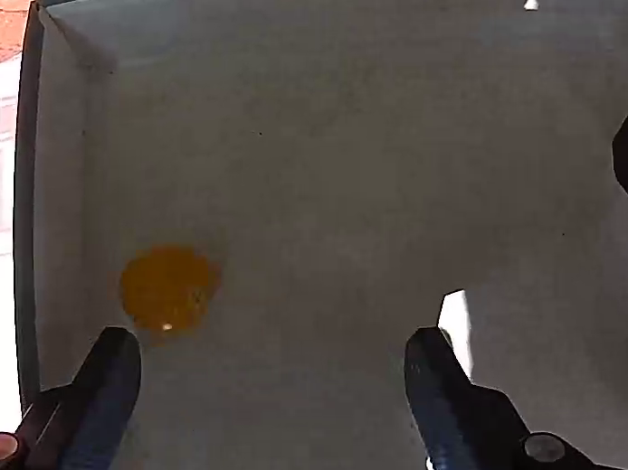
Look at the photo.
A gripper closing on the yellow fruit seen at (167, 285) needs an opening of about 23 millimeters.
